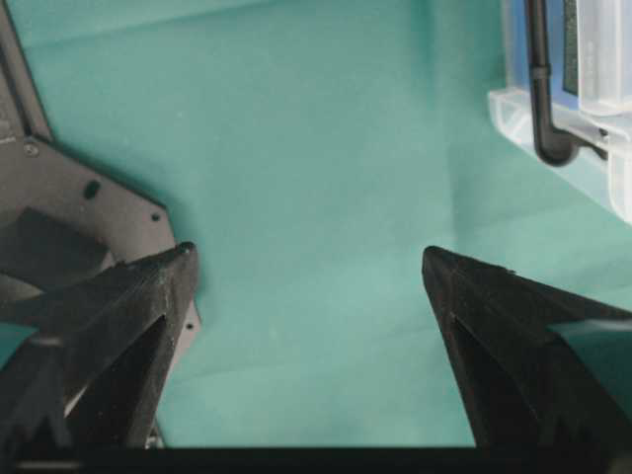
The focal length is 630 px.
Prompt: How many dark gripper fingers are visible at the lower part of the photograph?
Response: Two dark gripper fingers are visible.

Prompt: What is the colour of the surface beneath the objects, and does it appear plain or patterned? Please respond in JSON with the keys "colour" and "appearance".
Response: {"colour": "teal", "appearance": "plain"}

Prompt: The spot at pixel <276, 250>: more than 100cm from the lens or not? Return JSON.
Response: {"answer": false}

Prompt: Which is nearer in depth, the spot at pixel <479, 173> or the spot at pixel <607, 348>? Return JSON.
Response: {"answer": "spot at pixel <607, 348>"}

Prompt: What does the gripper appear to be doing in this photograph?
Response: The gripper appears to be held open over the work surface without grasping anything.

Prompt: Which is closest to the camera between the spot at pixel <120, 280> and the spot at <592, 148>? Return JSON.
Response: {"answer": "spot at pixel <120, 280>"}

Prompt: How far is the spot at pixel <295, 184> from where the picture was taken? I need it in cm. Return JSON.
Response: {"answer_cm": 41.2}

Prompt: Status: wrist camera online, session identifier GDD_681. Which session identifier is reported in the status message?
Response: The reported session identifier is GDD_681.

